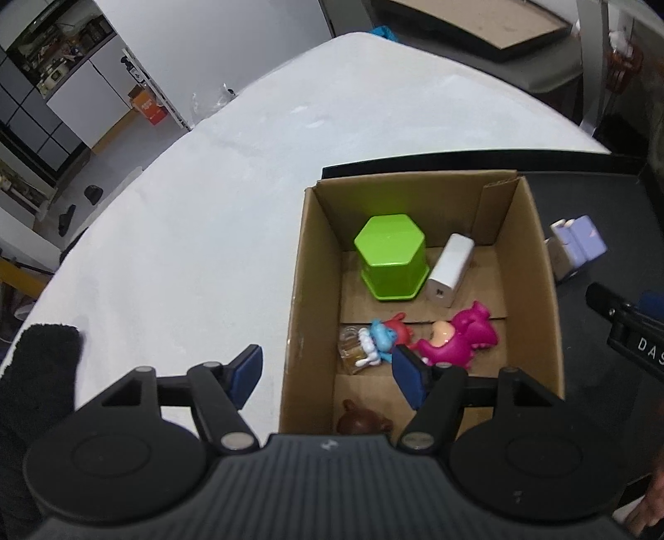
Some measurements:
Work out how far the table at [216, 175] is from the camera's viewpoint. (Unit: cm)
Approximately 42 cm.
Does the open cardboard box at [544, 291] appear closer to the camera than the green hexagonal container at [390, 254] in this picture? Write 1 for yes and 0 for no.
1
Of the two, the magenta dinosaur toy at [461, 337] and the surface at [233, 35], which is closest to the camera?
Should be the magenta dinosaur toy at [461, 337].
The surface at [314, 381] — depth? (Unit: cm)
That's 19 cm.
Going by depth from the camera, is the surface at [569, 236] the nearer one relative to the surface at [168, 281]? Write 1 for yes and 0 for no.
1
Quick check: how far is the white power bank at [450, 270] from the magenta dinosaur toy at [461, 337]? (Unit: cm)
Just about 5 cm.
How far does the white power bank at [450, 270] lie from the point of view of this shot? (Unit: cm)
Looks like 21 cm.
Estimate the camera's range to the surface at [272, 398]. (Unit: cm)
The camera is 26 cm from the surface at [272, 398].
